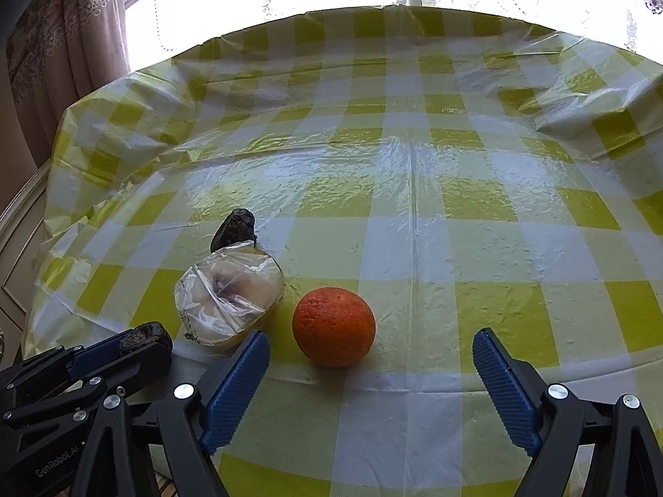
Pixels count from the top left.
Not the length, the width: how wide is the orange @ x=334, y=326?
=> Maybe 3.7 centimeters.
